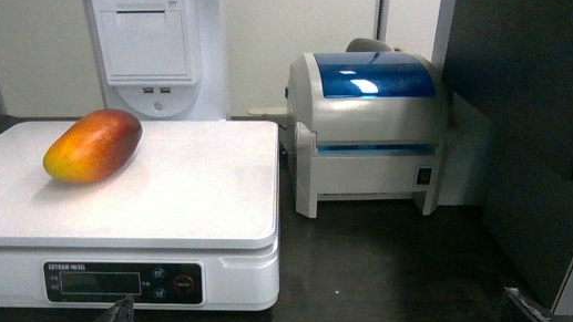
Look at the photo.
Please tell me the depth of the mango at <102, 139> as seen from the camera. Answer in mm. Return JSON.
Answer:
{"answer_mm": 422}
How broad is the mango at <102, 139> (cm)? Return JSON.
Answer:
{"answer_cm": 5.9}
